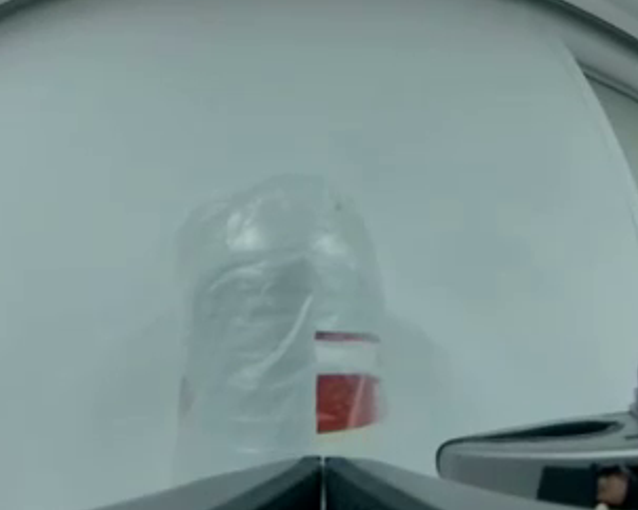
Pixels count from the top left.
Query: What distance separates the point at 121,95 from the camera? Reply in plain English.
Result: Roughly 31.0 inches.
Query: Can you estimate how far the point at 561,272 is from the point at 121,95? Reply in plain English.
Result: I'd say 49.1 inches.
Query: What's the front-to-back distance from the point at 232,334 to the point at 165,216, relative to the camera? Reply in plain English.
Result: The point at 165,216 is farther by 14.1 inches.
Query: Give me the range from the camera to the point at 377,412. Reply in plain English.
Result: It's roughly 12.6 inches from the lens.
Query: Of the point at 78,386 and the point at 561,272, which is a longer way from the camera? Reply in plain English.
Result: The point at 561,272 is further away.
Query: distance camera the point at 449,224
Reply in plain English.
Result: Depth: 26.9 inches.
